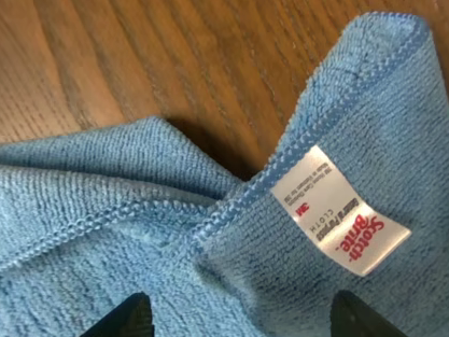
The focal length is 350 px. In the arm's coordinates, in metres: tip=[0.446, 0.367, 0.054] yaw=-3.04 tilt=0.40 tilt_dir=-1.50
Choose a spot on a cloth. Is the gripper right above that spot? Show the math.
Cloth: pixel (54, 224)
Spot straight below the gripper: (235, 288)
Gap right in the image ≈ -0.058 m
Gap up in the image ≈ 0.023 m
Image right, in the arm's axes = (cos(yaw), sin(yaw)) = (cos(-3.04), sin(-3.04)) = (-0.995, -0.101)
Image up, in the arm's axes = (-sin(yaw), cos(yaw)) = (0.101, -0.995)
Move = gap right × image right + gap up × image up = -0.058 × (-0.995, -0.101) + 0.023 × (0.101, -0.995) = (0.060, -0.017) m
New position = tip + move = (0.446, 0.367) + (0.060, -0.017) = (0.506, 0.350) m
Distance to move = √(0.060² + (-0.017)²) = 0.062 m
Lined up (within 0.02 m)? 0.062 ≥ 0.02, so no
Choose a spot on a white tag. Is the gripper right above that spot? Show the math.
White tag: pixel (310, 196)
Spot straight below the gripper: (235, 288)
Gap right in the image ≈ 0.025 m
Gap up in the image ≈ 0.032 m
Image right, in the arm's axes = (cos(yaw), sin(yaw)) = (cos(-3.04), sin(-3.04)) = (-0.995, -0.101)
Image up, in the arm's axes = (-sin(yaw), cos(yaw)) = (0.101, -0.995)
Move = gap right × image right + gap up × image up = 0.025 × (-0.995, -0.101) + 0.032 × (0.101, -0.995) = (-0.022, -0.034) m
New position = tip + move = (0.446, 0.367) + (-0.022, -0.034) = (0.424, 0.333) m
Distance to move = √((-0.022)² + (-0.034)²) = 0.040 m
Lined up (within 0.02 m)? 0.040 ≥ 0.02, so no
